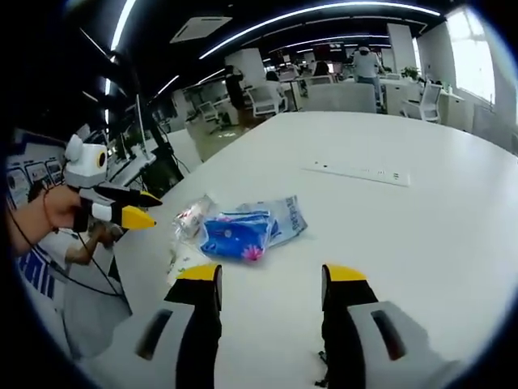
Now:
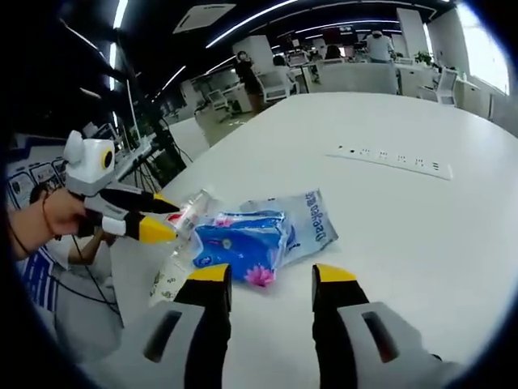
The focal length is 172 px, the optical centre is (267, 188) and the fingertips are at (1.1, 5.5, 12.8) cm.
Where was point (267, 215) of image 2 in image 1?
[257, 214]
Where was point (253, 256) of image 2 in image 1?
[247, 240]
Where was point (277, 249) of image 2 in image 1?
[265, 234]
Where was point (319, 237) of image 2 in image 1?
[294, 227]
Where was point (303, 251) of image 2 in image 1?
[284, 237]
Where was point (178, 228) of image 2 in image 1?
[187, 224]
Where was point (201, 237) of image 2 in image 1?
[208, 230]
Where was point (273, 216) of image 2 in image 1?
[261, 214]
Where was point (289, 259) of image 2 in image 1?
[273, 243]
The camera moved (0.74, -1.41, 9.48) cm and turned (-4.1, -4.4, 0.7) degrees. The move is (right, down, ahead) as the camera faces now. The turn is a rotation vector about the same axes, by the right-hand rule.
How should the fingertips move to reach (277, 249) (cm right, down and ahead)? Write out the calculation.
Same point in image 1: (265, 234)
Lens distortion: small
Without the rotation = (265, 234) rotated by (4.1, 4.4, -0.7) degrees = (279, 221)
Parallax in y = 221 - 249 = -28 px
Pixels from centre = 221 - 188 = 33 px
Depth = (focal length × move down - pixels from centre × move ahead) / parallax = (172 × (-1.41) - 33 × 9.48) / (-28) = (-242.52 - 312.84) / (-28) = -555.36 / (-28) = 19.8 cm
Right of the camera ≈ 1.1 cm
Down from the camera ≈ 7.3 cm
From the fingertips = (right, down, depth) - fingertips = (1.1, 7.3, 19.8) - (1.1, 5.5, 12.8) = (0.0, 1.8, 7.0) cm
Between the fingers? no
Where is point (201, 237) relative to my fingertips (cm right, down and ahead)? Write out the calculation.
Same point in image 1: (208, 230)
Lens distortion: small
Without the rotation = (208, 230) rotated by (4.1, 4.4, -0.7) degrees = (224, 217)
Parallax in x = 224 - 201 = 23 px
Pixels from centre = 224 - 267 = -43 px
Depth = (focal length × move right - pixels from centre × move ahead) / parallax = (172 × 0.74 - (-43) × 9.48) / 23 = (127.28 - (-407.64)) / 23 = 534.92 / 23 = 23.3 cm
Right of the camera ≈ -9.8 cm
Down from the camera ≈ 7.3 cm
From the fingertips = (right, down, depth) - fingertips = (-9.8, 7.3, 23.3) - (1.1, 5.5, 12.8) = (-10.9, 1.8, 10.5) cm
Between the fingers? no
